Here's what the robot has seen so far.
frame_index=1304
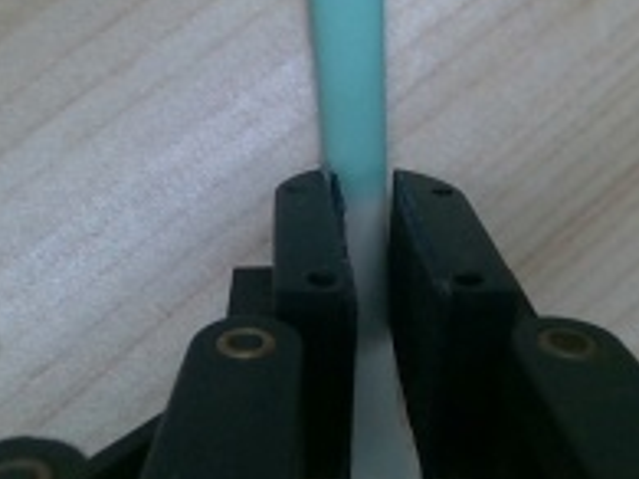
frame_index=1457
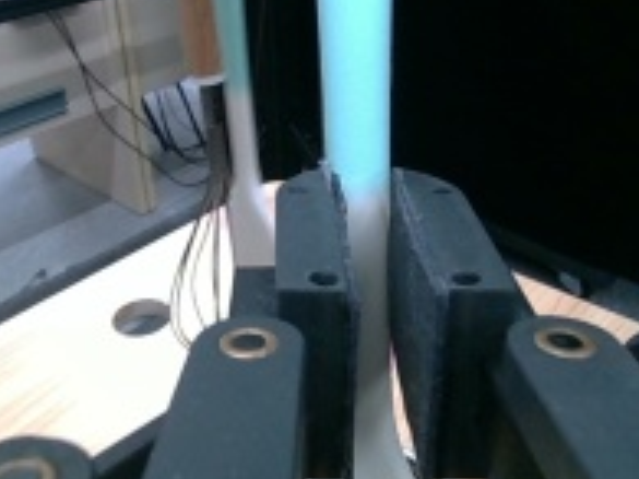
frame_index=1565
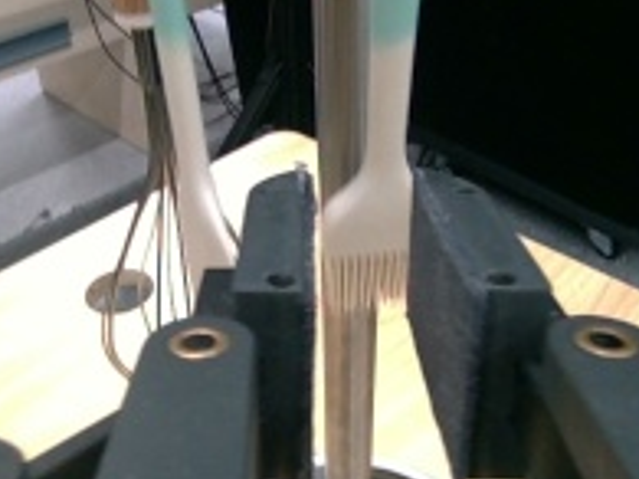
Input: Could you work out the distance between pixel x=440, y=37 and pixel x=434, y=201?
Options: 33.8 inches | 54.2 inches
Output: 54.2 inches
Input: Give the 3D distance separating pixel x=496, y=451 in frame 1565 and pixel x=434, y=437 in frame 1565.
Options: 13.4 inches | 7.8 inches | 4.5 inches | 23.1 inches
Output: 13.4 inches
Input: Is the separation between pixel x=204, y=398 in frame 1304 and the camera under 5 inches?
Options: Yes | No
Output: Yes
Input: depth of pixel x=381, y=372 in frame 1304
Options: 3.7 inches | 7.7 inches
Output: 3.7 inches
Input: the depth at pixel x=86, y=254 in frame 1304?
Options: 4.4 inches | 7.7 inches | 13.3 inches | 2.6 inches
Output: 4.4 inches
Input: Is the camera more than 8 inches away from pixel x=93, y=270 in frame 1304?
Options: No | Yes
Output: No
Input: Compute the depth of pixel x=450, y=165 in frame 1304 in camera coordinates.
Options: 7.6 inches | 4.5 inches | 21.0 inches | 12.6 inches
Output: 4.5 inches
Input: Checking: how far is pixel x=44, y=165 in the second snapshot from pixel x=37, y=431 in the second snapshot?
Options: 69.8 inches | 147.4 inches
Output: 69.8 inches
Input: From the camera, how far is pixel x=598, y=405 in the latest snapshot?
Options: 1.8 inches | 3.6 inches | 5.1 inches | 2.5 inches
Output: 2.5 inches
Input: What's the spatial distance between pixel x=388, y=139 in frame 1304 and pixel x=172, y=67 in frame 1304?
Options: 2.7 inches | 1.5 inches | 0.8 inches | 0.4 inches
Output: 1.5 inches
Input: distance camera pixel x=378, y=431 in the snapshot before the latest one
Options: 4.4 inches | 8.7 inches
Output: 4.4 inches
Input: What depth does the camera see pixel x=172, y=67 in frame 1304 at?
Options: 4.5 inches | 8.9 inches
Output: 4.5 inches
